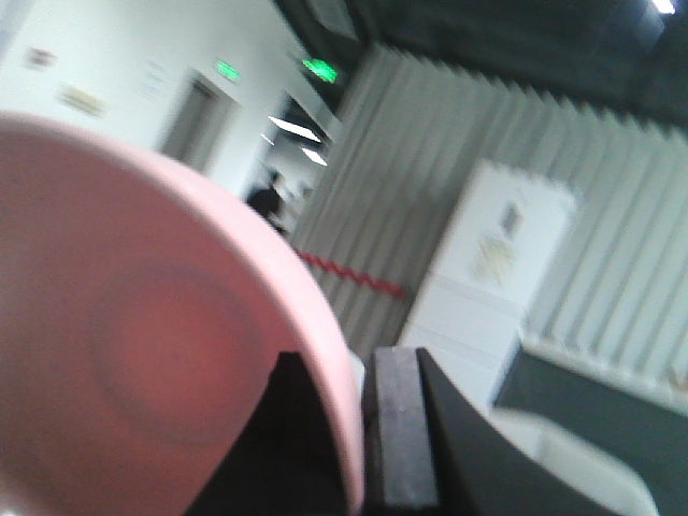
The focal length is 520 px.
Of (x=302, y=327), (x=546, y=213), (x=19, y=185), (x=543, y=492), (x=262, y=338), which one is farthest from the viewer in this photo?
(x=546, y=213)

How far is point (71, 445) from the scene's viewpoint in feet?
0.52

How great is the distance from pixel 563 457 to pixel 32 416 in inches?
36.74

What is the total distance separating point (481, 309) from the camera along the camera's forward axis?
9.770 feet

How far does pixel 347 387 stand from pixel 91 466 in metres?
0.10

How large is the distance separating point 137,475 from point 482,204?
3023 mm

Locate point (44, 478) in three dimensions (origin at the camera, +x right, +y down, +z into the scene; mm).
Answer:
(-88, 67, 153)

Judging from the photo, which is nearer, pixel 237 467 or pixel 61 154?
pixel 237 467

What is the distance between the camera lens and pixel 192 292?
152 mm

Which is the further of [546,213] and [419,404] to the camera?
[546,213]

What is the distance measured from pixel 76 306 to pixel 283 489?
4.19 inches

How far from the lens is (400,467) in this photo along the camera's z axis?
0.09m

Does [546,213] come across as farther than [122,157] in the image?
Yes

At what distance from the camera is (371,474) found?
0.301 feet

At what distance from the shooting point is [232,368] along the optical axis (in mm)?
157

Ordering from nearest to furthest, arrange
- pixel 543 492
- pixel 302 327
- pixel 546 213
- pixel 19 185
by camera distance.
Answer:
pixel 543 492
pixel 302 327
pixel 19 185
pixel 546 213

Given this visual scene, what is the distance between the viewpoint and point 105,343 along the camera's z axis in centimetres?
16.1

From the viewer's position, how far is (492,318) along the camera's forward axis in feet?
9.69

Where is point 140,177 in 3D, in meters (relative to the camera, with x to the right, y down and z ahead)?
(-0.039, -0.013, 0.099)

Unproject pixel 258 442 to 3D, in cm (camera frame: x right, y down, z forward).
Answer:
(-1.5, 3.2, 8.8)

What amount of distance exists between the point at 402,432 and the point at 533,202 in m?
3.07

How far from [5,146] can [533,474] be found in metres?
0.11

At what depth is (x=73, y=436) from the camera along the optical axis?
0.16m
